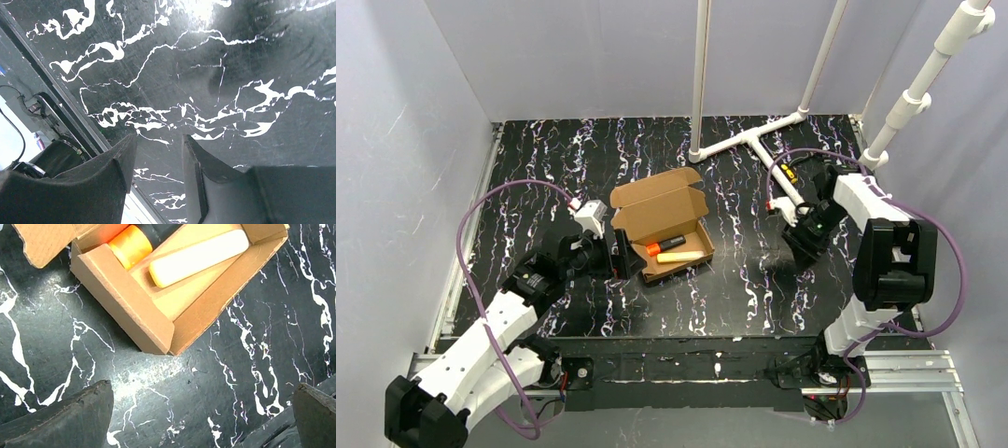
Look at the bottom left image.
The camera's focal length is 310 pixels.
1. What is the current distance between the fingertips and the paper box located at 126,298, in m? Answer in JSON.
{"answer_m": 0.098}
